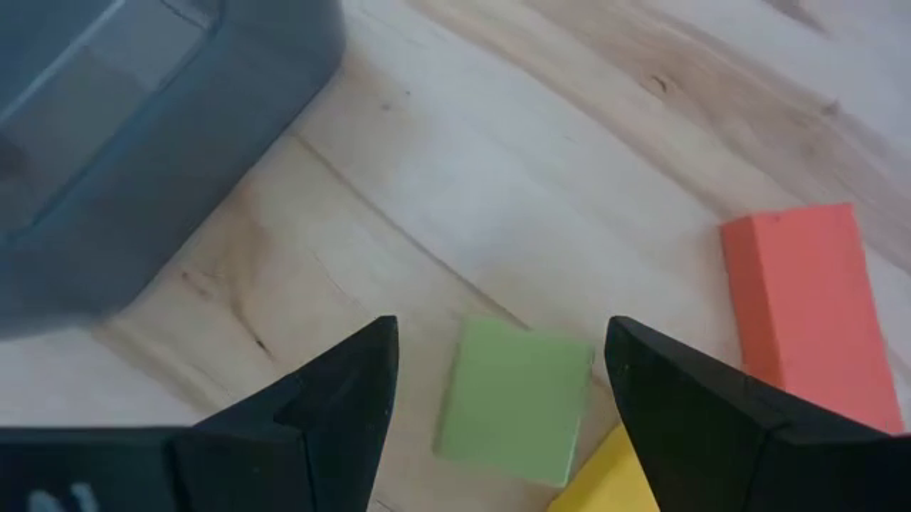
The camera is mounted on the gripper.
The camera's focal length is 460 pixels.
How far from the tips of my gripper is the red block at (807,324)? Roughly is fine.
Roughly 8 cm.
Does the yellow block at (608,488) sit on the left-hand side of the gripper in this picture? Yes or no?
No.
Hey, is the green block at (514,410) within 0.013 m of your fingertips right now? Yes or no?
No.
